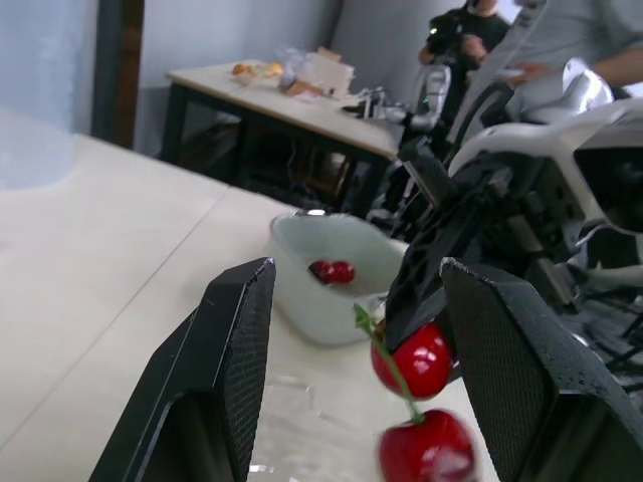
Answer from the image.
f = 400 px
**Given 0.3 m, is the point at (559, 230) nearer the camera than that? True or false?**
true

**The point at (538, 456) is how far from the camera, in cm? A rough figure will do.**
Maybe 6 cm.

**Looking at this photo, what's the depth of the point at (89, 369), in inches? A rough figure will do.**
Close to 11 in.

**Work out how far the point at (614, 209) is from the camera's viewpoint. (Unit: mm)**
Its depth is about 149 mm.

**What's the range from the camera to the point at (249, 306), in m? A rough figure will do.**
Approximately 0.07 m.

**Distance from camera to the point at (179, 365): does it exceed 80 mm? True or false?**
false

